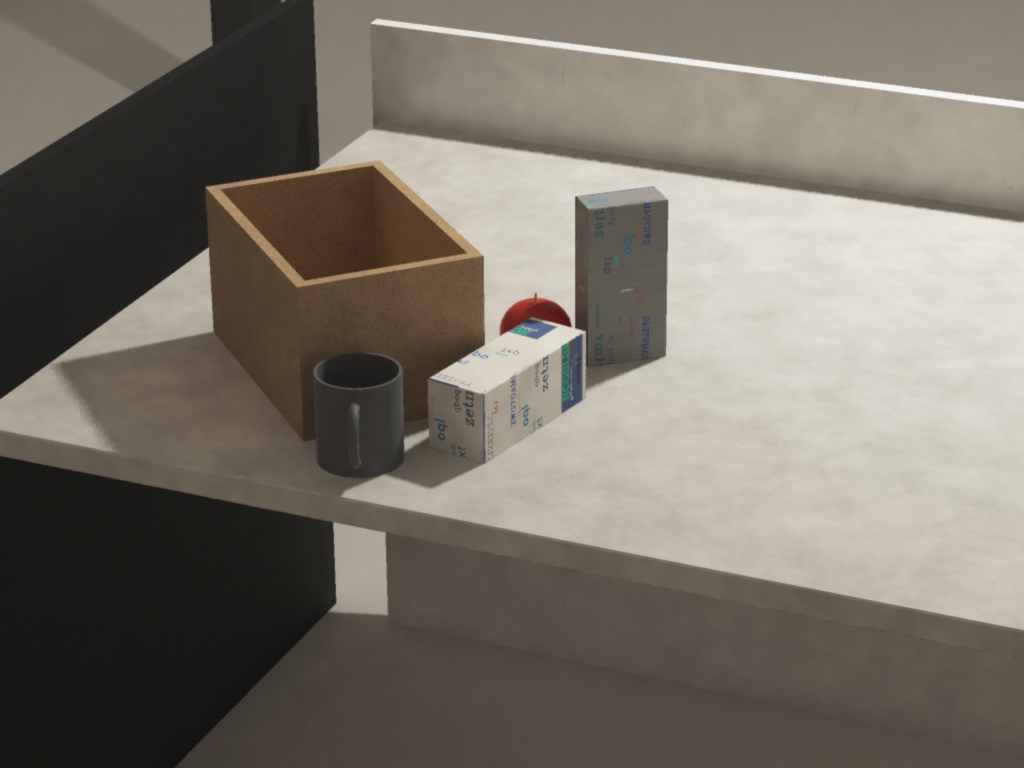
What distance separates the mug near (359, 414) from the camera? In feet, please. Roughly is fine.
It's 9 feet away.
What distance separates pixel (420, 409) from the camera? In feet, please. Roughly is fine.
It's 10 feet away.
What distance separates the box near (621, 274) from the camera? In feet, please. Roughly is fine.
It's 10 feet away.
What distance separates pixel (273, 286) from the camera? In feet, please. Roughly is fine.
It's 10 feet away.
What distance separates pixel (302, 266) from the camera? In feet, please. Roughly is fine.
It's 11 feet away.
